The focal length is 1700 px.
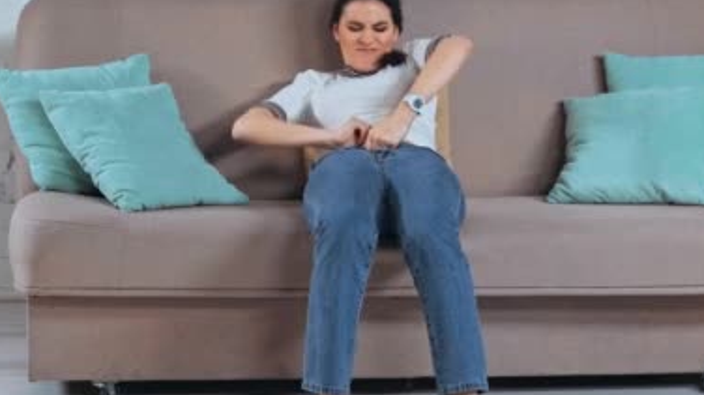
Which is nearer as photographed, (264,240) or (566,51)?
(264,240)

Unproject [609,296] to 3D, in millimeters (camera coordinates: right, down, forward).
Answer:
(611, 236, 4052)

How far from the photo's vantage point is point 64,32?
14.7 feet

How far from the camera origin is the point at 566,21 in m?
4.59

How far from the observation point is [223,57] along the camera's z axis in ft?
14.8

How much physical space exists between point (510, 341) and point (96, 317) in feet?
3.20

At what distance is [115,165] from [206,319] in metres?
0.43

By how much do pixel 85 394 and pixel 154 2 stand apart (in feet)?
3.62

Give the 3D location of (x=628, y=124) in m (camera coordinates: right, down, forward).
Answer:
(0.69, -0.18, 4.29)

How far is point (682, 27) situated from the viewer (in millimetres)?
4588

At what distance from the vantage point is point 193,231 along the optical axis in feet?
12.7

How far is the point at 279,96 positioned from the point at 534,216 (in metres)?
0.71

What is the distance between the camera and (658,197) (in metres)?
4.14

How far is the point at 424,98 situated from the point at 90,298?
0.91 meters

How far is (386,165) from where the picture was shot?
12.7ft

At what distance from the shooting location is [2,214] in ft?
17.0

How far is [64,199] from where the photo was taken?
404 centimetres

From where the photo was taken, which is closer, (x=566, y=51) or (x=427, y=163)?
(x=427, y=163)

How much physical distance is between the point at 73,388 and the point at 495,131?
1.28 meters

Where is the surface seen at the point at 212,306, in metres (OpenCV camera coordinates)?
(-0.32, 0.25, 3.96)
